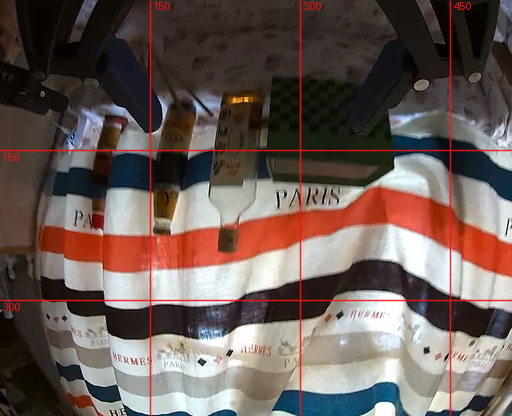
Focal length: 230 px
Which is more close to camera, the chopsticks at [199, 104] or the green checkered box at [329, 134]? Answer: The green checkered box is closer to the camera.
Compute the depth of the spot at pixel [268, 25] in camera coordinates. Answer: Its depth is about 30.9 centimeters.
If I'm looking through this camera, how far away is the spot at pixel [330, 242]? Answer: It's about 32.9 centimeters away.
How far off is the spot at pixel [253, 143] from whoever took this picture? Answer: That's 32.8 centimeters.
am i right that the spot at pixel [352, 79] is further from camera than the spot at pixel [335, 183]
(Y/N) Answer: N
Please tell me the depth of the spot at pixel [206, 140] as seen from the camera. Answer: Estimated at 39.8 centimeters.
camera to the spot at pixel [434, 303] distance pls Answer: Its depth is about 25.6 centimeters.
